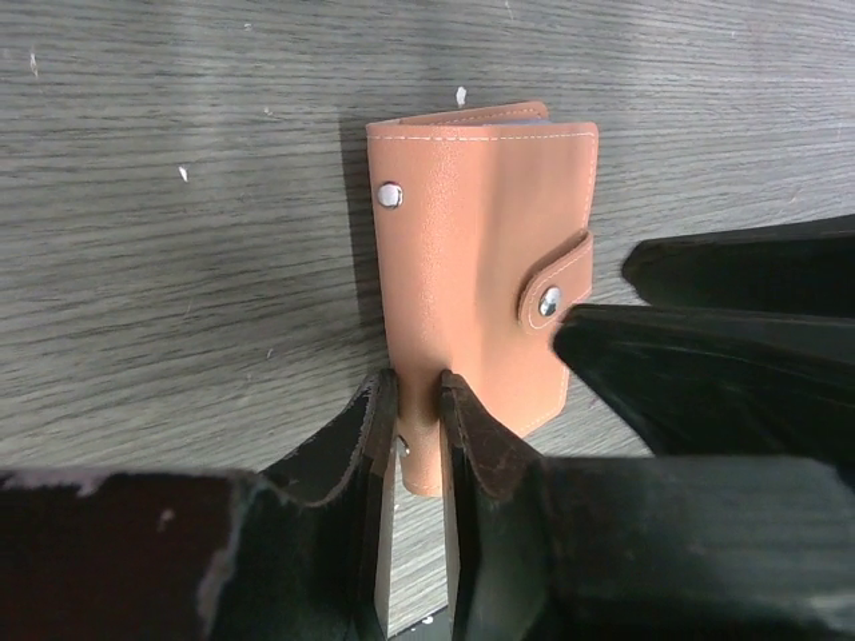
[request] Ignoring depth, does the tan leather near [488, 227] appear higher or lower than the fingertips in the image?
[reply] The tan leather near [488, 227] is higher in the image.
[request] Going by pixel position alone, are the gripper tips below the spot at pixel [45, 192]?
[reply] Yes.
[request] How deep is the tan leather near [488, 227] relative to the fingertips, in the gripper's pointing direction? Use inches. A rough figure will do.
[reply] Roughly 1 in ahead of the tips.
